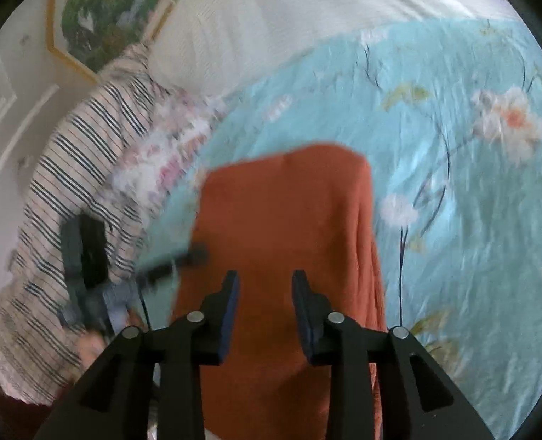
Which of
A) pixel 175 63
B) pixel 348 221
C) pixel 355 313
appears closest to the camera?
pixel 355 313

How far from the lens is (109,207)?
51.9 cm

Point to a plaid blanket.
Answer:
(72,200)

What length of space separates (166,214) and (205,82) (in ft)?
1.318

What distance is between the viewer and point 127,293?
0.135 m

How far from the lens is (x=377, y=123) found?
0.695 feet

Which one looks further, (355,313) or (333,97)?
(333,97)

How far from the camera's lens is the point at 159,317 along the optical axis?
302 mm

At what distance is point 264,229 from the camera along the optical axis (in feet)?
0.634

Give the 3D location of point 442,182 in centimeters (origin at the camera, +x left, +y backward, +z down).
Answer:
(-14.8, -14.3, -3.2)

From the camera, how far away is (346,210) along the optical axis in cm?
15.4

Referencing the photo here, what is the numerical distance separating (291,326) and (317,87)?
1.118ft

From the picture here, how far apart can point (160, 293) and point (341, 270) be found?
1.087ft

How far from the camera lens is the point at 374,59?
23.8cm

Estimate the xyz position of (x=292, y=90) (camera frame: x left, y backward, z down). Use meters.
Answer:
(-0.041, -0.353, -0.240)

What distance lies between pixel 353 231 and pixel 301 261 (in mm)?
43

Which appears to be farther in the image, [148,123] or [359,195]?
[148,123]

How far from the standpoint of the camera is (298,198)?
189mm
